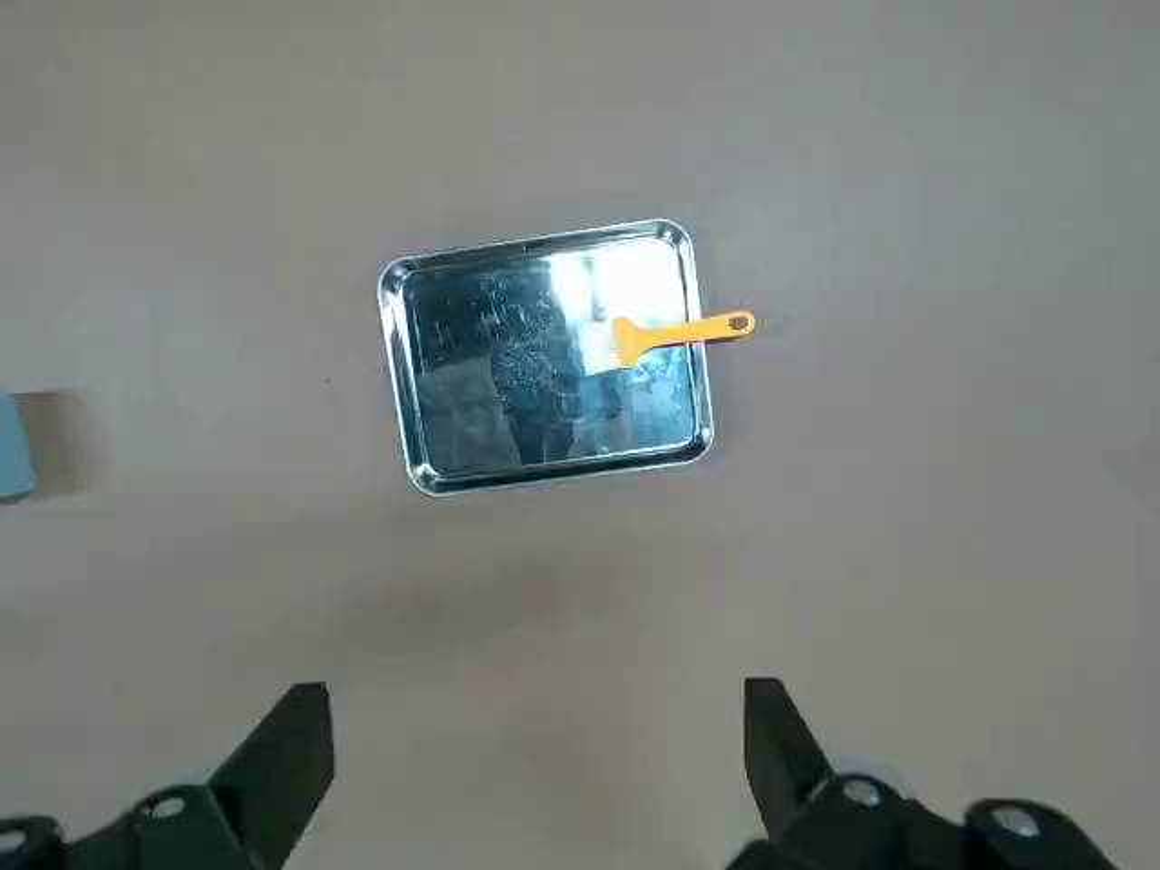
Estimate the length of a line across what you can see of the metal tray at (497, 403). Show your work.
Real span: about 20.5 cm
Opposite edges: (531, 240), (563, 477)
Span in the image = sqrt((563 - 531)^2 + (477 - 240)^2) = 239 px
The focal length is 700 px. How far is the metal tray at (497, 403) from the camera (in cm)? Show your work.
Depth = focal length * real span / span in the image = 700 * 20.5 / 239 = 60.0 cm
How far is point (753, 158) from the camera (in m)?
0.583
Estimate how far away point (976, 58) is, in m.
0.566
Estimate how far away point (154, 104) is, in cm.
59.6
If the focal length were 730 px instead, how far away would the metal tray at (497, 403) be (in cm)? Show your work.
Depth = focal length * real span / span in the image = 730 * 20.5 / 239 = 62.6 cm
